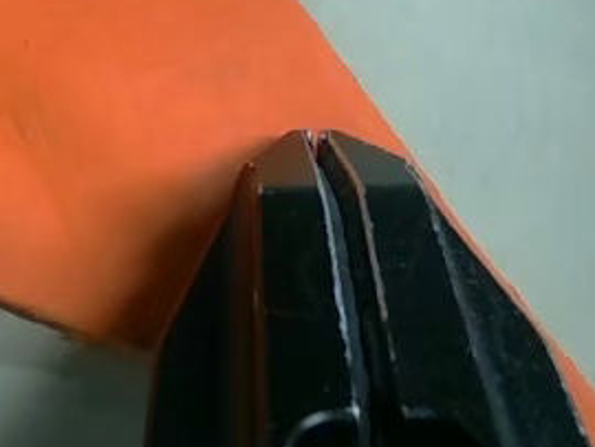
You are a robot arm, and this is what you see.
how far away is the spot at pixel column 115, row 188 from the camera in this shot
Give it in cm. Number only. 9.5
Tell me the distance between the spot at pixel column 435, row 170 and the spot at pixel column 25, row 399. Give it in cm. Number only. 5.8
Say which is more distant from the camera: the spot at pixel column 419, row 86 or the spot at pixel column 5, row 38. spot at pixel column 419, row 86
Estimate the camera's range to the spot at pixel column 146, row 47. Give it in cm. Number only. 10.4
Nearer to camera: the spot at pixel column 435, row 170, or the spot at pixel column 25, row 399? spot at pixel column 25, row 399
